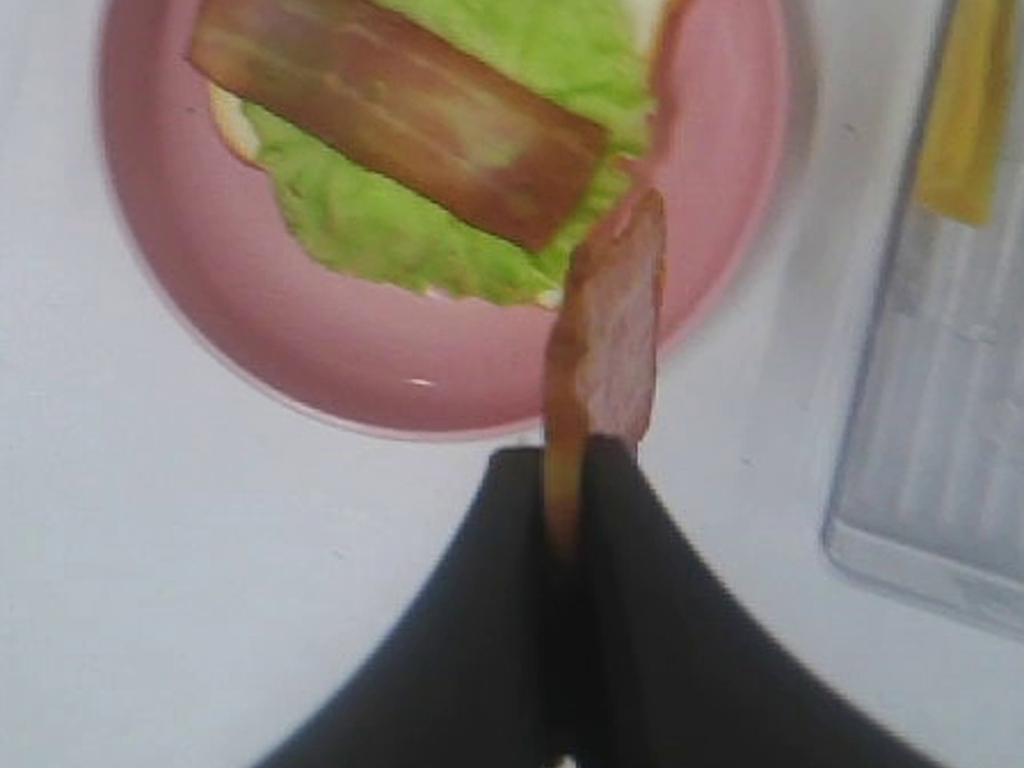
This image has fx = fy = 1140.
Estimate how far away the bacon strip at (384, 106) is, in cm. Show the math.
Physical size: about 4.4 cm
Edge pixels: (354, 161), (428, 30)
Apparent size = sqrt((428 - 354)^2 + (161 - 30)^2) = 150 px
Distance from the camera = focal length * physical size / apparent size = 1140 * 4.4 / 150 = 33.4 cm
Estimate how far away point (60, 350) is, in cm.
37.3
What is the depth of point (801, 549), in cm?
33.6
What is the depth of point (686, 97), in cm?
34.6
